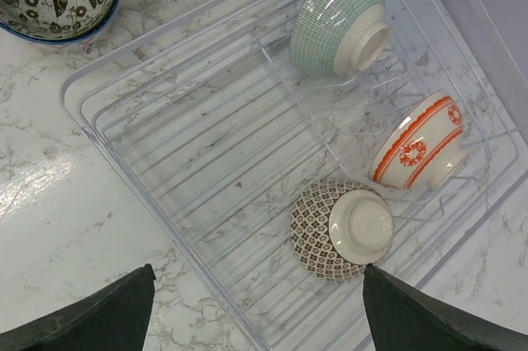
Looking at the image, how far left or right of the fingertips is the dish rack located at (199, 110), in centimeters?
6.3 centimeters left
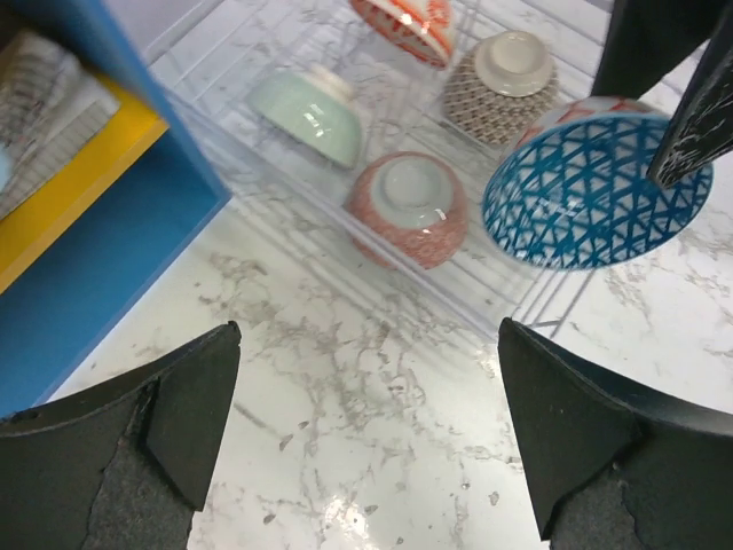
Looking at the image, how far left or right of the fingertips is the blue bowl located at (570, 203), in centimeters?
12.0 centimeters right
